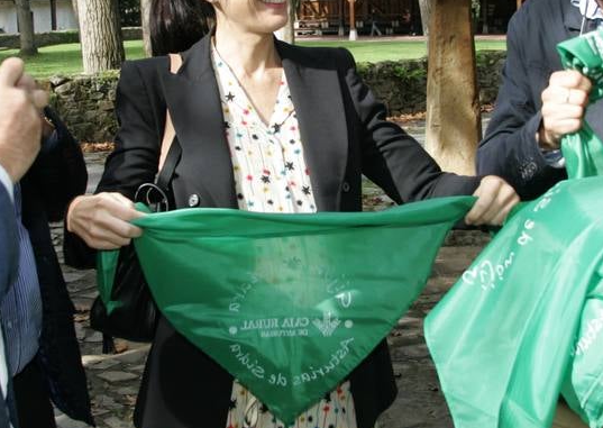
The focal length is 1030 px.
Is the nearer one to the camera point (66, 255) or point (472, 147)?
point (66, 255)

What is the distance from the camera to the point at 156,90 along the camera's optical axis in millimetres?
2799

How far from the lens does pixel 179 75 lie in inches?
110

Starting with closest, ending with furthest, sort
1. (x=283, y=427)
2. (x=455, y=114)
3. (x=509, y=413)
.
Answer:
(x=509, y=413) < (x=283, y=427) < (x=455, y=114)

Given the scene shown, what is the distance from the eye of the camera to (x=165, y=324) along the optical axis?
8.96ft

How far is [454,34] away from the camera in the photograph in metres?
9.77

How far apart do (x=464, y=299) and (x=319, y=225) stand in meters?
0.58

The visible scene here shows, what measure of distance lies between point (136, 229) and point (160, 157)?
33 centimetres

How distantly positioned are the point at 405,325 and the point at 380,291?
13.6 ft

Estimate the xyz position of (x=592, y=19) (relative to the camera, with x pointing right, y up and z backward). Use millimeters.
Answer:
(840, 562, -2943)

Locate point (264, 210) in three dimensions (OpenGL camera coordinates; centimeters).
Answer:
(-10, 1, -273)

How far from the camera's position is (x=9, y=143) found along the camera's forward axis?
1599 millimetres

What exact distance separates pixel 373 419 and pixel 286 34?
70.1ft

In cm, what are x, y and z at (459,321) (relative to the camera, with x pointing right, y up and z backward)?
(33, -23, -219)

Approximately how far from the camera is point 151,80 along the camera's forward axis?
110 inches

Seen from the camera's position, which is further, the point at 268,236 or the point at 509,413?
the point at 268,236

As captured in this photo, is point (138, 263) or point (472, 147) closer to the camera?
point (138, 263)

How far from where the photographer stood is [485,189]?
278 centimetres

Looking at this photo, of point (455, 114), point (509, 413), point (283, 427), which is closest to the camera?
point (509, 413)

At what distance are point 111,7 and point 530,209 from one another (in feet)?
50.2

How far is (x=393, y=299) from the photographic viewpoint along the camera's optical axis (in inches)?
110

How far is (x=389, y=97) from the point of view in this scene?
20.4m

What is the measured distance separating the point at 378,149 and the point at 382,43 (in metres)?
41.8
